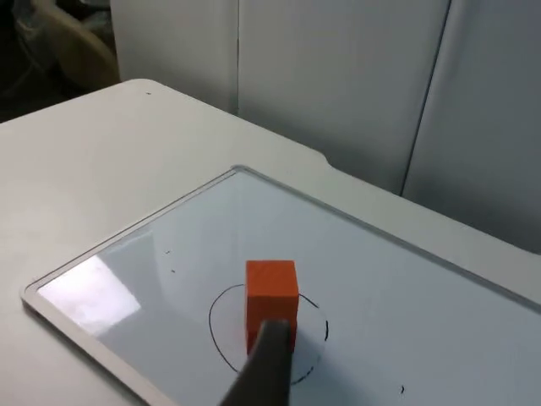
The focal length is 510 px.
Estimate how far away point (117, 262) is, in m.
0.64
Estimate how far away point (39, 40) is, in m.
2.10
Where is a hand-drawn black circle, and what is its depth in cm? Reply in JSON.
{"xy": [307, 370], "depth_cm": 52.7}
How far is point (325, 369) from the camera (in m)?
0.53
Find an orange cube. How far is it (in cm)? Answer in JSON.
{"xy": [271, 279], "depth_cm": 48.9}
